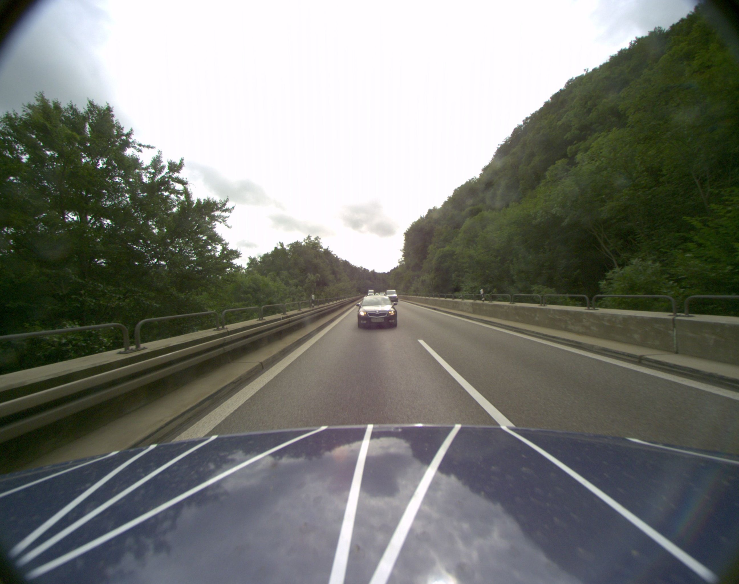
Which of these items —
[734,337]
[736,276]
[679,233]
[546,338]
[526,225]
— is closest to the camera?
[734,337]

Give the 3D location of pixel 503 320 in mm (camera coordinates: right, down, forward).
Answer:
(5924, 1156, 11573)

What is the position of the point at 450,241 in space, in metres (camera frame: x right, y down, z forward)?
(20.51, -13.59, 66.78)

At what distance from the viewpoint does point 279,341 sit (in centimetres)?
844

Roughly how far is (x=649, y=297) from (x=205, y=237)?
20731 mm

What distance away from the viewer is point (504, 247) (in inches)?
858

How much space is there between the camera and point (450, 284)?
4746 centimetres

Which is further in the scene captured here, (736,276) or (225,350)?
(736,276)

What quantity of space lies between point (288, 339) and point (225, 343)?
3.68 m

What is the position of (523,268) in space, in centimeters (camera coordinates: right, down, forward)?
(1119, -194, 1907)

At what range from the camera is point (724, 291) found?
730 cm

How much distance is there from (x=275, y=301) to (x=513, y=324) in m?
19.6

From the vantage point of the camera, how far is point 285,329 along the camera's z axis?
337 inches

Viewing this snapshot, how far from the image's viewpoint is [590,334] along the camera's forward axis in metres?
6.94

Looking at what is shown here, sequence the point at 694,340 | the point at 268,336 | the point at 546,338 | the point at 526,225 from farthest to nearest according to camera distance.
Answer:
1. the point at 526,225
2. the point at 546,338
3. the point at 268,336
4. the point at 694,340

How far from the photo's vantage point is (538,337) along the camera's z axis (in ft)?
26.7

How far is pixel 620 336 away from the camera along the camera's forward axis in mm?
6095

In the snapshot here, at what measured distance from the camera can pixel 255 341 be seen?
653 cm

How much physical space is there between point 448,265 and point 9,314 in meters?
45.5

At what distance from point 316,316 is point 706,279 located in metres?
13.9

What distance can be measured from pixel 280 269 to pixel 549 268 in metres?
49.5

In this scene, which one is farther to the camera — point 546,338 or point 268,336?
point 546,338

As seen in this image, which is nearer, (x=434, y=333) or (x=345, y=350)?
(x=345, y=350)
